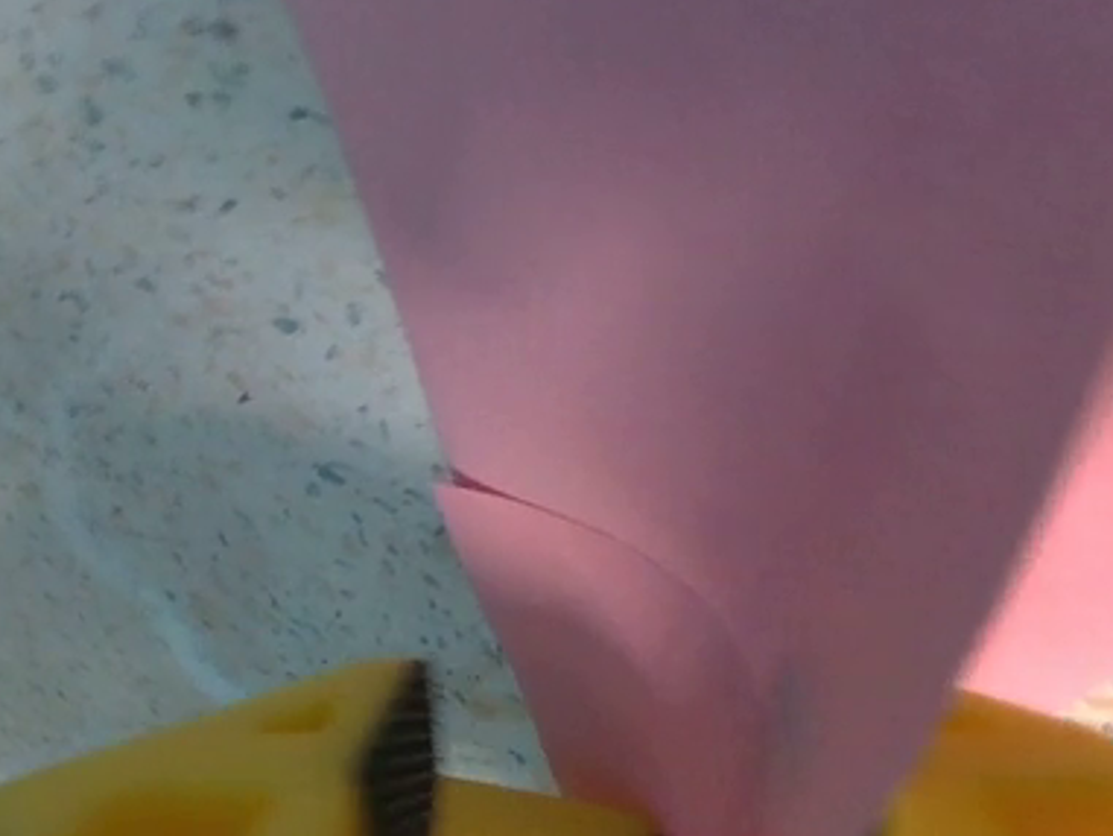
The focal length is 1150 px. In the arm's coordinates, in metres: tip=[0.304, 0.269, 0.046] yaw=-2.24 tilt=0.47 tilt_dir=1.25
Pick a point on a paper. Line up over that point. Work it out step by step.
Paper: at (834, 19)
Going straight down, the gripper lands at: (762, 439)
Offset right in the picture ~ 0.003 m
Offset up in the picture ~ 0.046 m
Picture right, in the arm's axes = (cos(yaw), sin(yaw)) = (cos(-2.24), sin(-2.24)) = (-0.620, -0.784)
Picture up, in the arm's axes = (-sin(yaw), cos(yaw)) = (0.784, -0.620)
Move = offset right * picture right + offset up * picture up = 0.003 * (-0.620, -0.784) + 0.046 * (0.784, -0.620) = (0.034, -0.031) m
Target = tip + move = (0.304, 0.269) + (0.034, -0.031) = (0.338, 0.238) m
Distance to move = sqrt(0.034**2 + (-0.031)**2) = 0.046 m
Lined up already (within 0.02 m)? 0.046 >= 0.02, so no
